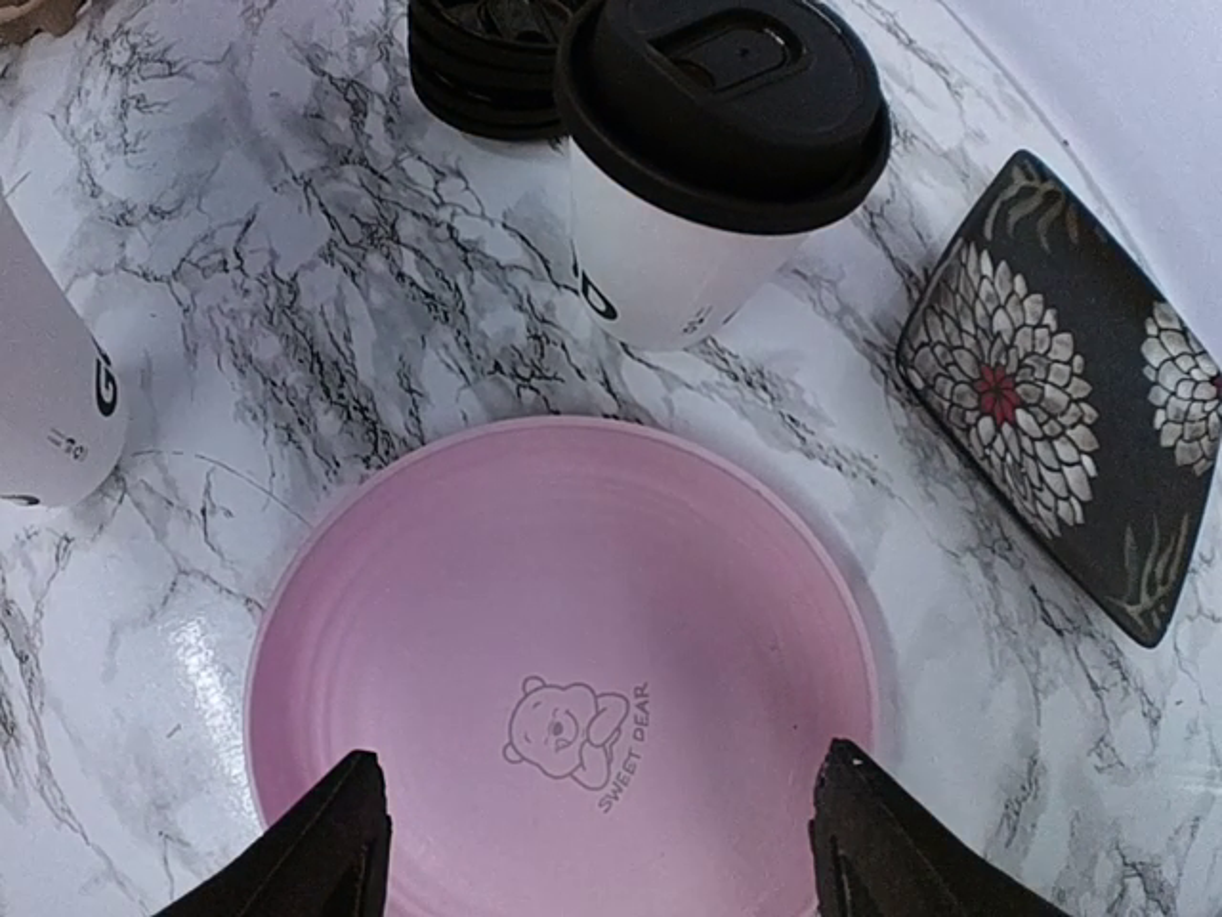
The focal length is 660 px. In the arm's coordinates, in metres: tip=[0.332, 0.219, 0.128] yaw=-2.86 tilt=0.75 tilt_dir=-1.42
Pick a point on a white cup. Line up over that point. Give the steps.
White cup: pixel (62, 405)
Spot straight below the gripper: (557, 713)
Gap right in the image ≈ -0.149 m
Gap up in the image ≈ 0.079 m
Image right, in the arm's axes = (cos(yaw), sin(yaw)) = (cos(-2.86), sin(-2.86)) = (-0.961, -0.278)
Image up, in the arm's axes = (-sin(yaw), cos(yaw)) = (0.278, -0.961)
Move = gap right · image right + gap up · image up = -0.149 · (-0.961, -0.278) + 0.079 · (0.278, -0.961) = (0.165, -0.034) m
Goal = tip + move = (0.332, 0.219) + (0.165, -0.034) = (0.497, 0.185) m
Length of the move = √(0.165² + (-0.034)²) = 0.168 m
Lined up before moving (within 0.02 m)? 0.168 ≥ 0.02, so no
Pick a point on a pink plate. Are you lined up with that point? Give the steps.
Pink plate: pixel (596, 654)
Spot straight below the gripper: (557, 713)
Gap right in the image ≈ 0.014 m
Gap up in the image ≈ 0.019 m
Image right, in the arm's axes = (cos(yaw), sin(yaw)) = (cos(-2.86), sin(-2.86)) = (-0.961, -0.278)
Image up, in the arm's axes = (-sin(yaw), cos(yaw)) = (0.278, -0.961)
Move = gap right · image right + gap up · image up = 0.014 · (-0.961, -0.278) + 0.019 · (0.278, -0.961) = (-0.008, -0.022) m
Goal = tip + move = (0.332, 0.219) + (-0.008, -0.022) = (0.324, 0.197) m
Length of the move = √((-0.008)² + (-0.022)²) = 0.023 m
Lined up (within 0.02 m)? 0.023 ≥ 0.02, so no
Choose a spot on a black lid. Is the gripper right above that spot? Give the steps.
Black lid: pixel (736, 113)
Spot straight below the gripper: (557, 713)
Gap right in the image ≈ 0.029 m
Gap up in the image ≈ 0.127 m
Image right, in the arm's axes = (cos(yaw), sin(yaw)) = (cos(-2.86), sin(-2.86)) = (-0.961, -0.278)
Image up, in the arm's axes = (-sin(yaw), cos(yaw)) = (0.278, -0.961)
Move = gap right · image right + gap up · image up = 0.029 · (-0.961, -0.278) + 0.127 · (0.278, -0.961) = (0.007, -0.130) m
Goal = tip + move = (0.332, 0.219) + (0.007, -0.130) = (0.339, 0.089) m
Length of the move = √(0.007² + (-0.130)²) = 0.130 m
Lined up (within 0.02 m)? 0.130 ≥ 0.02, so no
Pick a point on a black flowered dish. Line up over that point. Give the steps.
Black flowered dish: pixel (1045, 352)
Spot straight below the gripper: (557, 713)
Gap right in the image ≈ 0.228 m
Gap up in the image ≈ 0.140 m
Image right, in the arm's axes = (cos(yaw), sin(yaw)) = (cos(-2.86), sin(-2.86)) = (-0.961, -0.278)
Image up, in the arm's axes = (-sin(yaw), cos(yaw)) = (0.278, -0.961)
Move = gap right · image right + gap up · image up = 0.228 · (-0.961, -0.278) + 0.140 · (0.278, -0.961) = (-0.180, -0.198) m
Goal = tip + move = (0.332, 0.219) + (-0.180, -0.198) = (0.152, 0.021) m
Length of the move = √((-0.180)² + (-0.198)²) = 0.268 m
Lined up before moving (within 0.02 m)? 0.268 ≥ 0.02, so no
